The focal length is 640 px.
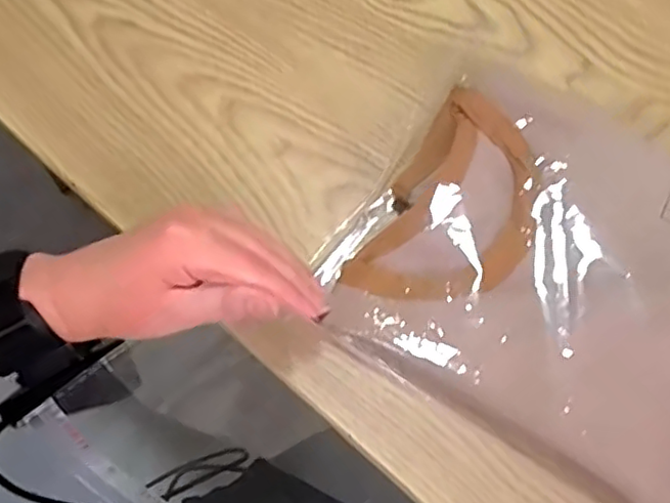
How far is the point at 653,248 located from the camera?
0.347 meters

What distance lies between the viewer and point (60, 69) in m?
0.475

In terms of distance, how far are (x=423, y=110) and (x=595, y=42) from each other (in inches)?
5.26

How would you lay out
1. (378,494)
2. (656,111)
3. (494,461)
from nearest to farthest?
(494,461) < (656,111) < (378,494)

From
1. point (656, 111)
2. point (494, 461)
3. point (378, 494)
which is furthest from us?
point (378, 494)

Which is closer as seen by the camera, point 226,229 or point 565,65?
point 226,229

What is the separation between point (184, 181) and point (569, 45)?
0.911ft

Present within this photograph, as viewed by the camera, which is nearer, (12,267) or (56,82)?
(12,267)

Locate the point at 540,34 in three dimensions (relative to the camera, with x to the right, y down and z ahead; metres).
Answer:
(0.144, -0.150, 0.456)

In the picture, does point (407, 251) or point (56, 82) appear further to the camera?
point (56, 82)

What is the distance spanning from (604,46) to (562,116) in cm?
7.4

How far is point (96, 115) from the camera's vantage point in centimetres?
46.2

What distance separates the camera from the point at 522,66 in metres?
0.441

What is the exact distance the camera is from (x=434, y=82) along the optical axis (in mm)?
437

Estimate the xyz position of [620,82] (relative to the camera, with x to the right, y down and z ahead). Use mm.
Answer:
(193, -113, 433)

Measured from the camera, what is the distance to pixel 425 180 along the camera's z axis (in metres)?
0.390

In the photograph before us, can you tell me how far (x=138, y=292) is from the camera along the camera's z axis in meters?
0.323

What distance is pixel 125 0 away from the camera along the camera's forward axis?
49.3 centimetres

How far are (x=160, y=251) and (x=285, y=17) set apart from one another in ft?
0.764

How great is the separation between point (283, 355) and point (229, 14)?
25.5cm

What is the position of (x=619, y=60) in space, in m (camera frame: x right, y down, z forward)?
(0.195, -0.129, 0.441)

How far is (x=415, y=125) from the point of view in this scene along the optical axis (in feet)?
1.392

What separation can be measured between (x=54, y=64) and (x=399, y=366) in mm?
324
